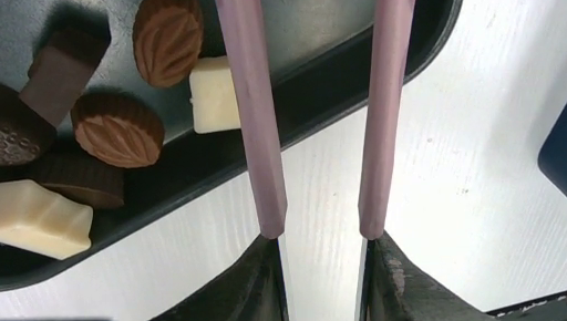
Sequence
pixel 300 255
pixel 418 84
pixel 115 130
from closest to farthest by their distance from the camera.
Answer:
1. pixel 115 130
2. pixel 418 84
3. pixel 300 255

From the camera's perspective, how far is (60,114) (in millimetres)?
165

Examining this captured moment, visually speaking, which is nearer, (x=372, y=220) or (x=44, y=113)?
(x=372, y=220)

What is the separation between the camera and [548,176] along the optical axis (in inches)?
10.70

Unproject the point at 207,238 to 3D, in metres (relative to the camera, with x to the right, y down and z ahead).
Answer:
(-0.038, 0.040, 0.252)

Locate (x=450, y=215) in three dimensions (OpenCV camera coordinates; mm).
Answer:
(104, 34, 288)

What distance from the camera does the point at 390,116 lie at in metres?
0.101

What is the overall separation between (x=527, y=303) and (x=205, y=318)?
1.278 ft

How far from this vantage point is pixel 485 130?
0.826 feet

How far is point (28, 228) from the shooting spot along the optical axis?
17.8cm

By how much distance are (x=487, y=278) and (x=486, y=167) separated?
0.382 feet

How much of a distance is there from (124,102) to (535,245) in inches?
11.61

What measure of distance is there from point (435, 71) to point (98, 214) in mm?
163

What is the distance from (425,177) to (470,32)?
0.280ft

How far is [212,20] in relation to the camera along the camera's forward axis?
18.4 centimetres

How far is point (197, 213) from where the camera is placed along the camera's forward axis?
0.788 feet

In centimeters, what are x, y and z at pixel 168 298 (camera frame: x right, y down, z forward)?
(-6.3, 7.7, 27.3)

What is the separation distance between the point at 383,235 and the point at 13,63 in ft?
0.471

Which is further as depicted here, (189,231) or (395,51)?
(189,231)

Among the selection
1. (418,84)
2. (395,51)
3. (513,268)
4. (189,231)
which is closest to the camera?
(395,51)

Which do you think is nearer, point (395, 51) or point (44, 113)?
point (395, 51)

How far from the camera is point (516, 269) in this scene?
1.134ft

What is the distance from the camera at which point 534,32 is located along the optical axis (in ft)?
0.723
